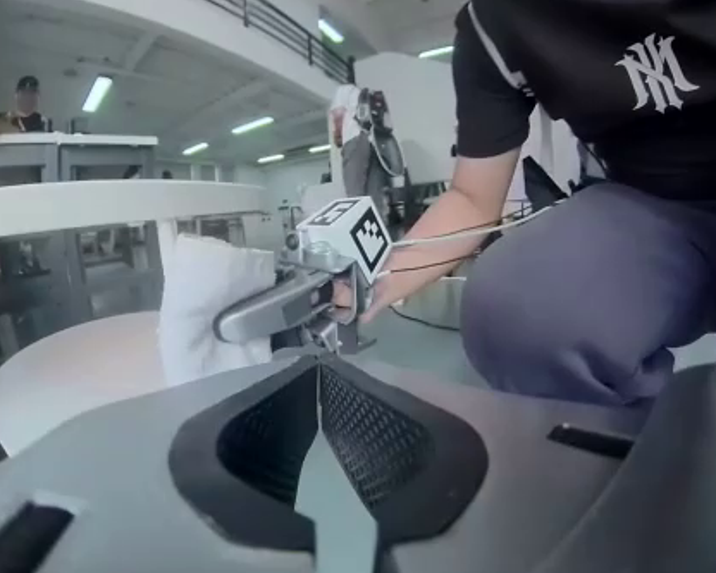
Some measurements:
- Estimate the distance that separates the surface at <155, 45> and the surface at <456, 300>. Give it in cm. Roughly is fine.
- Looks like 369 centimeters.
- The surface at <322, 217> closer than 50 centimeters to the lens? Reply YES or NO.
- YES
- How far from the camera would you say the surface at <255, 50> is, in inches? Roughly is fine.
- It's about 80 inches away.
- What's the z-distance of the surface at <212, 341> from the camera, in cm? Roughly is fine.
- Its depth is about 18 centimeters.
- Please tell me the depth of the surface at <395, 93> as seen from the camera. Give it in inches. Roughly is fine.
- It's roughly 143 inches from the lens.
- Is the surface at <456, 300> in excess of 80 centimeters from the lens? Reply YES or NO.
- YES
